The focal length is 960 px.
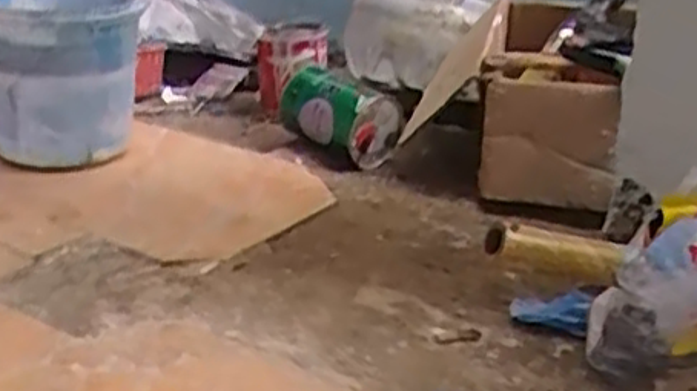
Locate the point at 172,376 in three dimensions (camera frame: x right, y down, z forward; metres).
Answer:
(-0.138, 0.143, 0.747)

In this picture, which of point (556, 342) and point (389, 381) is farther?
point (556, 342)

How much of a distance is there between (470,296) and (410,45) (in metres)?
0.58

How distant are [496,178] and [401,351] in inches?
17.20

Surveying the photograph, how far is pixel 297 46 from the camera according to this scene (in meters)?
1.37

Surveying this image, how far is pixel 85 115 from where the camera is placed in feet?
3.83

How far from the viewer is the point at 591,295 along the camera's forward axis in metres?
0.83

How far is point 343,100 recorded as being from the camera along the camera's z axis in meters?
1.25

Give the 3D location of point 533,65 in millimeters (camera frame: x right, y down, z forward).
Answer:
(223, -158, 1166)

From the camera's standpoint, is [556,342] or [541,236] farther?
[556,342]

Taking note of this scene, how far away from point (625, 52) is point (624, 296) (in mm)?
449

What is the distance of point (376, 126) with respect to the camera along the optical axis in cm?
124.4

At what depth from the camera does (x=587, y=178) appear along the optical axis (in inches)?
43.77

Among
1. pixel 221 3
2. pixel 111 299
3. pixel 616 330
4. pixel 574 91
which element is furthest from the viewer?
pixel 221 3

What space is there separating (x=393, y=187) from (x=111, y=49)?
379mm

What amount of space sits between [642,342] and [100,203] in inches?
24.19

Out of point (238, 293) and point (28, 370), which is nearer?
point (28, 370)

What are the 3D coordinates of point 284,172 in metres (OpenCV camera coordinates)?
(-0.079, -0.028, 1.177)

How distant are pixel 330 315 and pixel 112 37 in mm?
466

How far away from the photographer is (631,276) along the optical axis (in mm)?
719

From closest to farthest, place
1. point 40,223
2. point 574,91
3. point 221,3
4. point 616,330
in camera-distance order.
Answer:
point 616,330, point 40,223, point 574,91, point 221,3

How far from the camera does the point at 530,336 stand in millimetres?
862

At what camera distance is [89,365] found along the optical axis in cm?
75.4
